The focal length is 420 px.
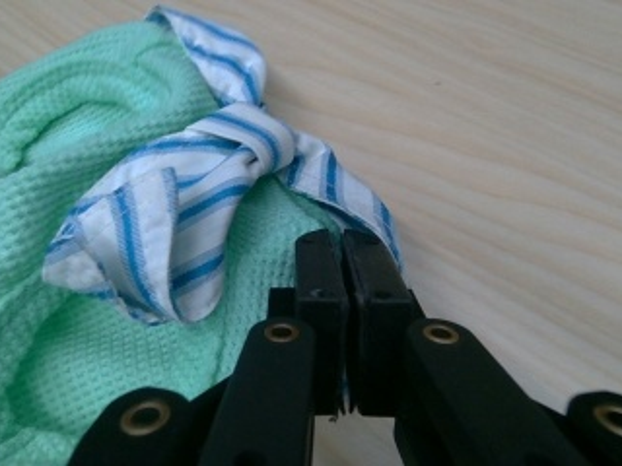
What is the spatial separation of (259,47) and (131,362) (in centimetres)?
13.7

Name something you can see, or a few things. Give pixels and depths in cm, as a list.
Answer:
- blue-and-white striped bow (203,195): 9.5 cm

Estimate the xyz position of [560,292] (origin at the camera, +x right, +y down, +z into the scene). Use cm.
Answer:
(7.2, 1.7, 12.5)

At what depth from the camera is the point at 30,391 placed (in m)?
0.086

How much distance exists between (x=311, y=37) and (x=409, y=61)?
0.042 m

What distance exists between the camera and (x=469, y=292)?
0.125 m

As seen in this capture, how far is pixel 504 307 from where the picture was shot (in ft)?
0.403

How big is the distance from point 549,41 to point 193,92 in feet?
0.496

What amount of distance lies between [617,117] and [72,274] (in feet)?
0.603

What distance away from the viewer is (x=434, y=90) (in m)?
0.164

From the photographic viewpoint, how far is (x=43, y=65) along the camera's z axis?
135 millimetres

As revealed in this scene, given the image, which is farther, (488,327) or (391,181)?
(391,181)

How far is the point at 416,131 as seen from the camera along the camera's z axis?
0.504ft

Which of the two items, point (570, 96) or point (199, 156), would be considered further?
point (570, 96)

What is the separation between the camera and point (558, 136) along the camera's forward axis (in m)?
0.153

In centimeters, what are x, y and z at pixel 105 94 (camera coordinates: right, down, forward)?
(-6.5, -4.4, 13.1)

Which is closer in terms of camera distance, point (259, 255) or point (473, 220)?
point (259, 255)

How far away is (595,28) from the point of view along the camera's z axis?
18.2cm
